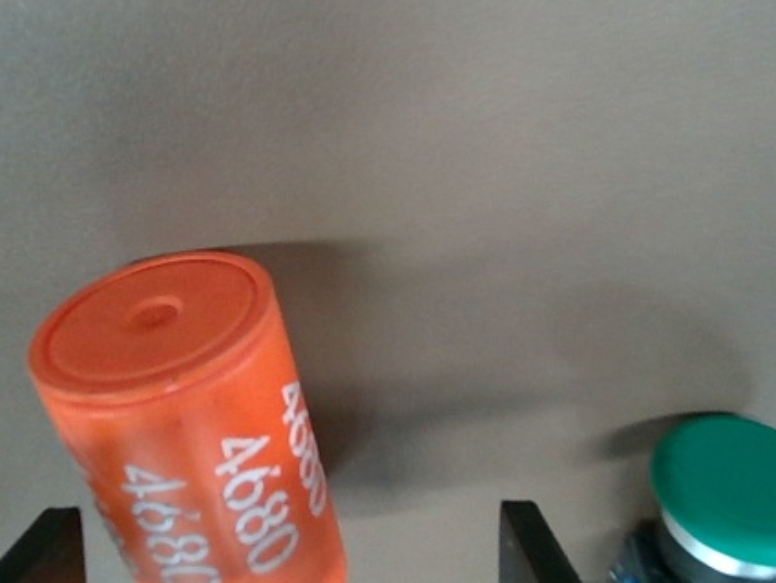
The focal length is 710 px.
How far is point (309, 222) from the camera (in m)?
0.143
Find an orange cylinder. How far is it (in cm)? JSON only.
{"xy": [165, 373], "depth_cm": 11.6}
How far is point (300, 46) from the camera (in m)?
0.126
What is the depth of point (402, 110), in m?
0.131
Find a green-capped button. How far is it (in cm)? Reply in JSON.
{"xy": [745, 490], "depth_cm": 15.0}
